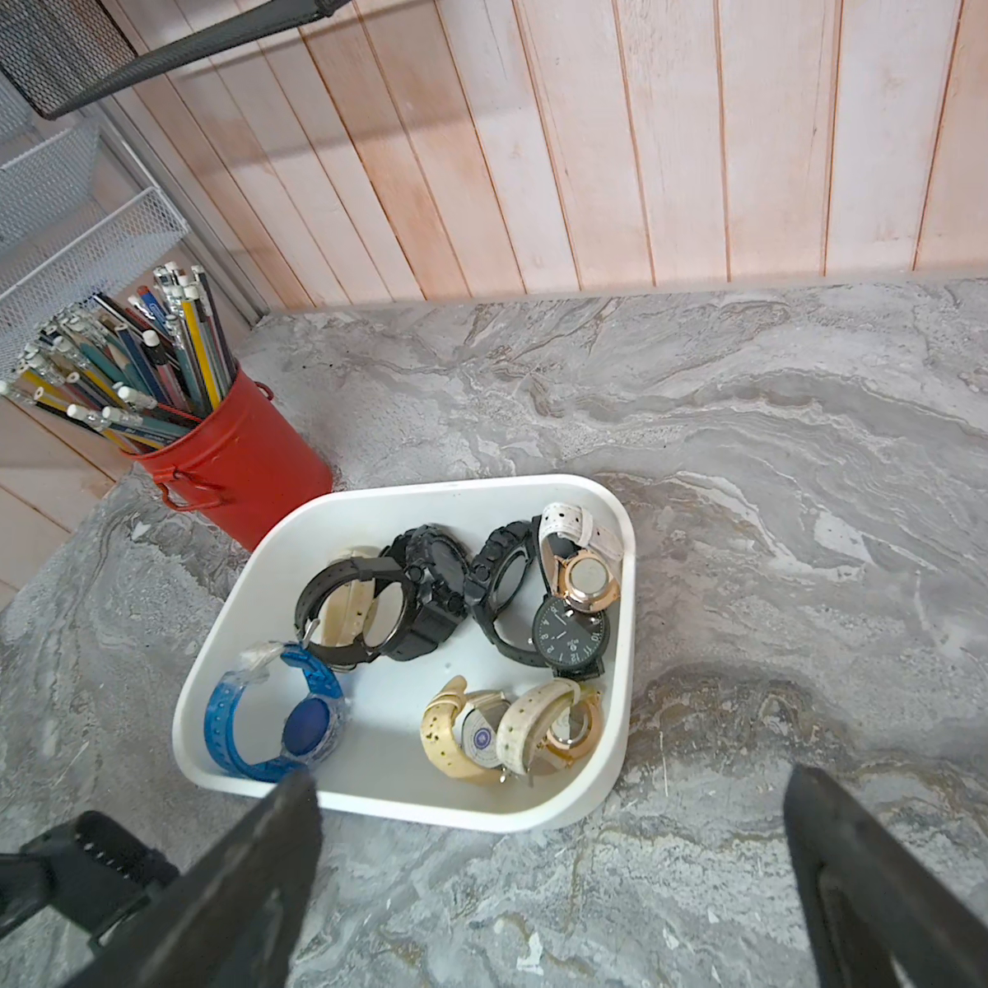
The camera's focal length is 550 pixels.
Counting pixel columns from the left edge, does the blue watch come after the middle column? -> no
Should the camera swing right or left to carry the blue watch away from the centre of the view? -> right
